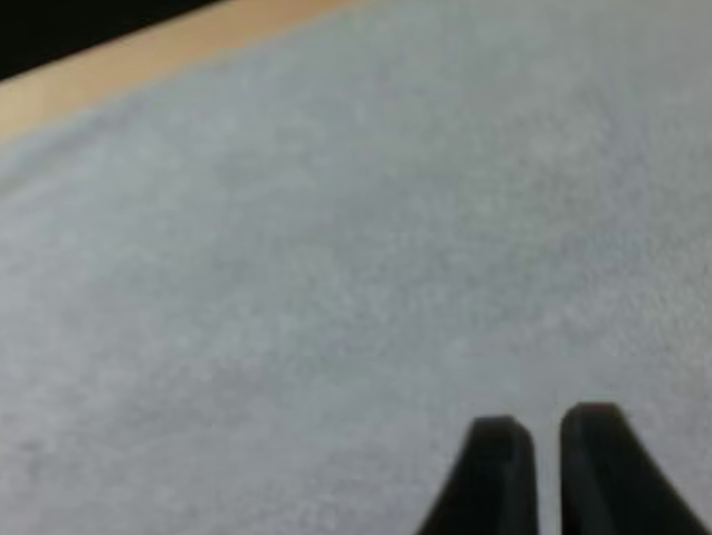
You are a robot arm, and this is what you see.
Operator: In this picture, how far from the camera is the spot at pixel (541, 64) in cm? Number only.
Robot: 61.3
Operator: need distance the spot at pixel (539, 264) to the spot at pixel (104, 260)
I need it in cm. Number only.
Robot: 22.9
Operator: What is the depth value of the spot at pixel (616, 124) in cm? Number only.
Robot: 57.0
